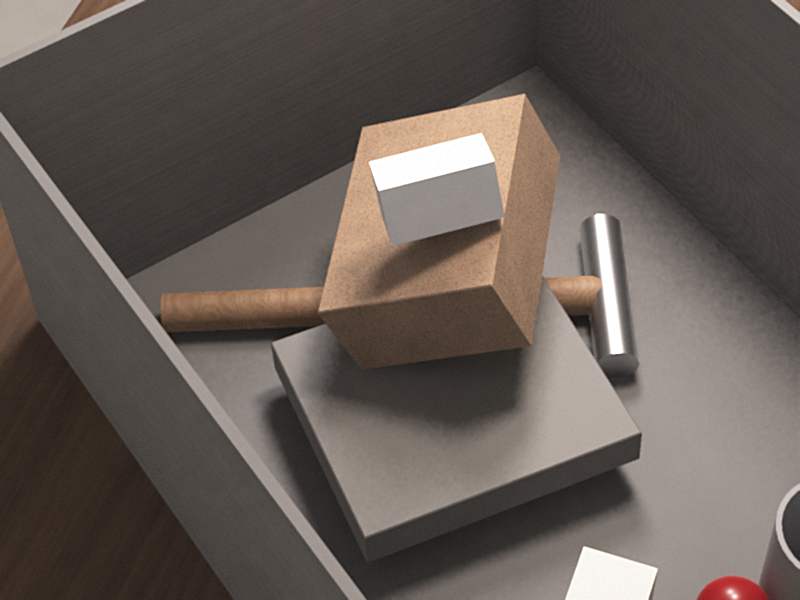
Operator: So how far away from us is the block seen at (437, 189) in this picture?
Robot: about 96.9 cm
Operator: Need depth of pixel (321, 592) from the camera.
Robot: about 80.9 cm
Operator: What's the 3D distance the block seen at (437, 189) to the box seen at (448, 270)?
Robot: about 4.9 cm
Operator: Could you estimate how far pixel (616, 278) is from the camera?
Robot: about 111.3 cm
